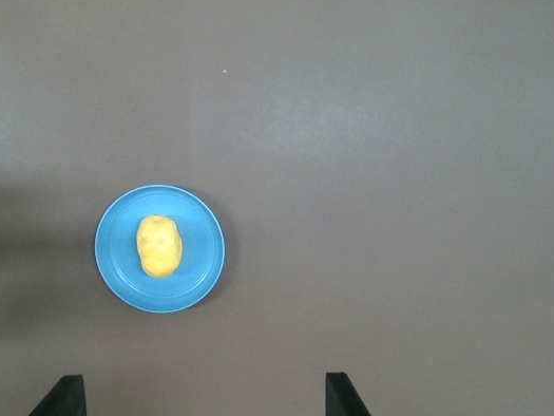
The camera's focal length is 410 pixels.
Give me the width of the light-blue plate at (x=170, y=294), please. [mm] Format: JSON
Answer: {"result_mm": 196}
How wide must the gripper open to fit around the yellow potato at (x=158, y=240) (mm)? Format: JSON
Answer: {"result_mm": 63}
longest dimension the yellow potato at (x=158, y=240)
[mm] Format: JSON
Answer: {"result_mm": 88}
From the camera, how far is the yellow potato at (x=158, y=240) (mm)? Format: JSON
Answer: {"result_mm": 575}
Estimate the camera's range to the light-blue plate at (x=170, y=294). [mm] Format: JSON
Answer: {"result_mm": 639}
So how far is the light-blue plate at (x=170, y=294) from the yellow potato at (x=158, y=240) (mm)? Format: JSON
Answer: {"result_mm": 107}
